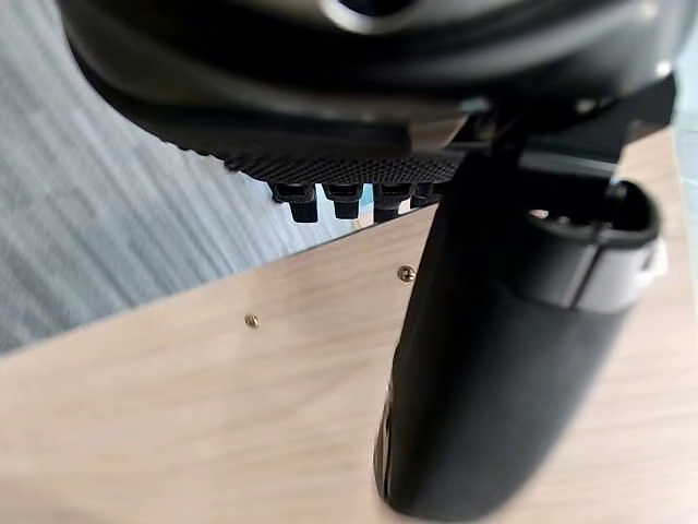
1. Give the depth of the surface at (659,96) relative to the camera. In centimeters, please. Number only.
4.2
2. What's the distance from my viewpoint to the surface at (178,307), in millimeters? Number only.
202
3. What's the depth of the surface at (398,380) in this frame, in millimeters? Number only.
70
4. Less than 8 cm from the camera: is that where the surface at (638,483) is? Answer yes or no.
no
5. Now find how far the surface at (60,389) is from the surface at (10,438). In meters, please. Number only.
0.102
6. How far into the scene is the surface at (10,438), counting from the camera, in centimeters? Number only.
27.5
